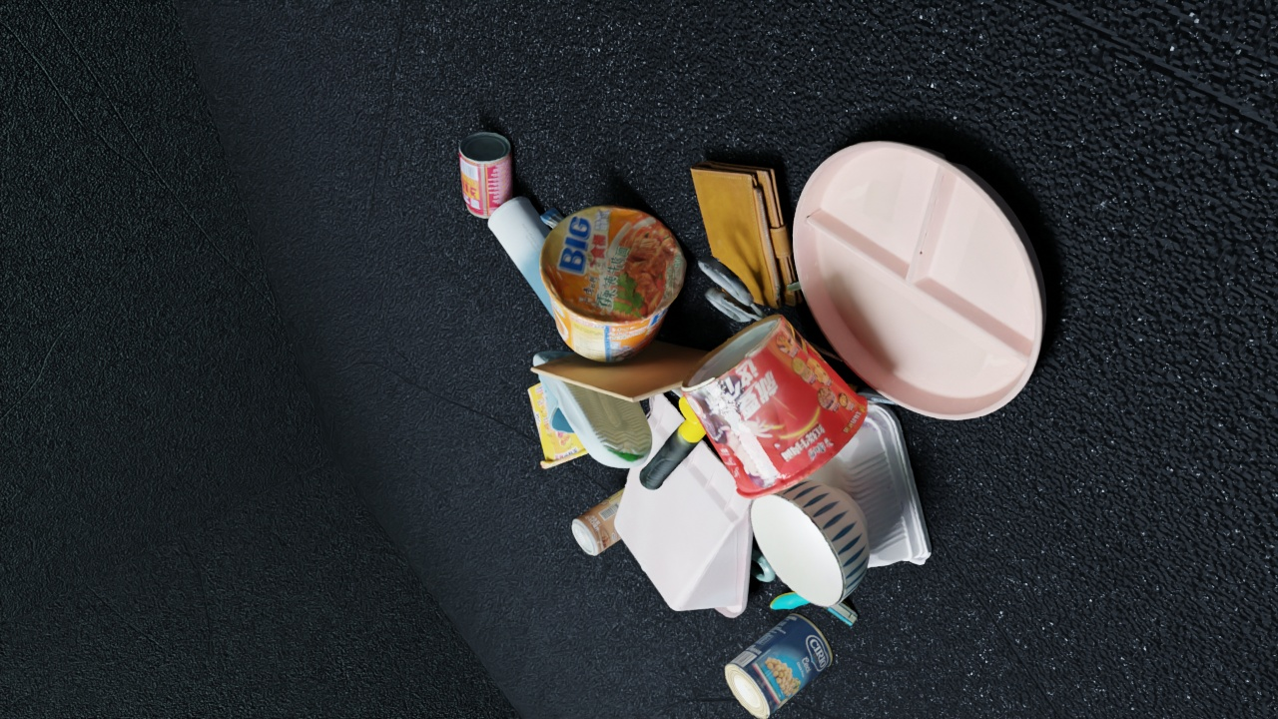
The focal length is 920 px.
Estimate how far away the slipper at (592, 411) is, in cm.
107.3
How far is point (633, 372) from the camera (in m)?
1.001
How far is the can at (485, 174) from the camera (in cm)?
119.1
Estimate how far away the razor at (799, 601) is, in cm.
105.9
